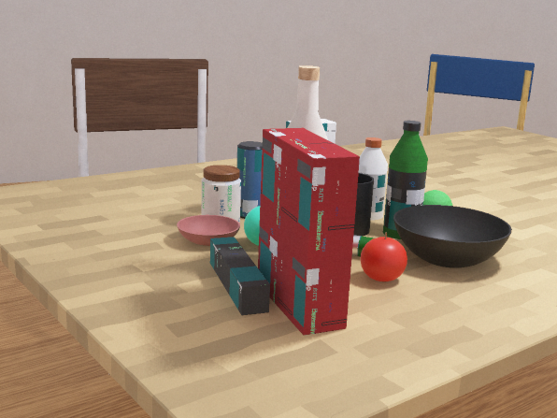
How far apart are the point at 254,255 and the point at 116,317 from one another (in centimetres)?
28.5

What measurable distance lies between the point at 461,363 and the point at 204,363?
0.983 feet

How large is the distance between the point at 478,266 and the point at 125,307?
1.800 feet

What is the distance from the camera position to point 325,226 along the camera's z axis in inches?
34.02

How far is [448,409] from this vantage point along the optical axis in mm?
2001

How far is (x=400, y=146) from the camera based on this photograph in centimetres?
122.3

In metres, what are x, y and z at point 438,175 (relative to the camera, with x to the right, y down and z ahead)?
(0.376, -0.079, 1.692)

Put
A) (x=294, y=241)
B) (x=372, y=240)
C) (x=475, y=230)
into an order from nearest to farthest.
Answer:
(x=294, y=241)
(x=372, y=240)
(x=475, y=230)

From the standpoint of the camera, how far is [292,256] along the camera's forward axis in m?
0.911

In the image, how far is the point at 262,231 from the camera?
101.1 cm

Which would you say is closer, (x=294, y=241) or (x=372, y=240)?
(x=294, y=241)

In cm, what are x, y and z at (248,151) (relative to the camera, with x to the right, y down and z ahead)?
(-5.3, -10.2, 128.3)

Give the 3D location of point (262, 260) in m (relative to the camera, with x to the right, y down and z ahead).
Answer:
(-0.023, 0.072, 1.019)

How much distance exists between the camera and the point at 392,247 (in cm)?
104.5

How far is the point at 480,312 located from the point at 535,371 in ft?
4.548

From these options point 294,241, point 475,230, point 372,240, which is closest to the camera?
point 294,241

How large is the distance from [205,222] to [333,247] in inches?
16.28

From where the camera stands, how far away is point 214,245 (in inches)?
42.38

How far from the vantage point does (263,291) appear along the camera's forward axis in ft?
3.102

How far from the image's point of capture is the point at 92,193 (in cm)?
143.7

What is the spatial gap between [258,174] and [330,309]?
449 millimetres
